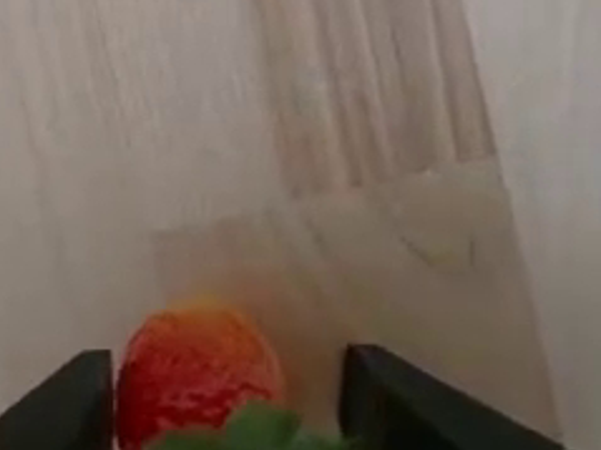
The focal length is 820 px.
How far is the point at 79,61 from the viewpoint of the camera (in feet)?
0.35

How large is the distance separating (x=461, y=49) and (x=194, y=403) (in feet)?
0.18

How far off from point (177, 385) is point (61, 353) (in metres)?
0.02

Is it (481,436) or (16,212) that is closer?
(481,436)

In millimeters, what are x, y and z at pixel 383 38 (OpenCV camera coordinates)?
(10, -23, 103)

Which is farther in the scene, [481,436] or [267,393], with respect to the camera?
[267,393]

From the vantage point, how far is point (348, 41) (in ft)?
0.34

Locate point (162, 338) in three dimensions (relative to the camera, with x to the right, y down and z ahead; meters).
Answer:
(-0.018, 0.014, 0.101)

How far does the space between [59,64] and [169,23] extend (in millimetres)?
16

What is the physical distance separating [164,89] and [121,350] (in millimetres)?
36

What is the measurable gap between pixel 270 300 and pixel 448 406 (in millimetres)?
29

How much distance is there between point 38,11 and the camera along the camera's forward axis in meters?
0.11

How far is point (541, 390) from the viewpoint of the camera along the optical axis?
4.17 inches

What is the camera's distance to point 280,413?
0.10 m

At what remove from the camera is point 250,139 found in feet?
0.35

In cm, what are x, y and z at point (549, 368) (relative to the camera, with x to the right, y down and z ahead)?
(3.0, 1.8, 10.6)

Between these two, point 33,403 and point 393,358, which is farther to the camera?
point 393,358

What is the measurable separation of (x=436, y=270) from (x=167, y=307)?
35 millimetres

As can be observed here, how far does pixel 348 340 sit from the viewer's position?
0.11 m

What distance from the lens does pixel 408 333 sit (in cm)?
10.6

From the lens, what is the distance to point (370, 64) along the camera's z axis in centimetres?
10.4
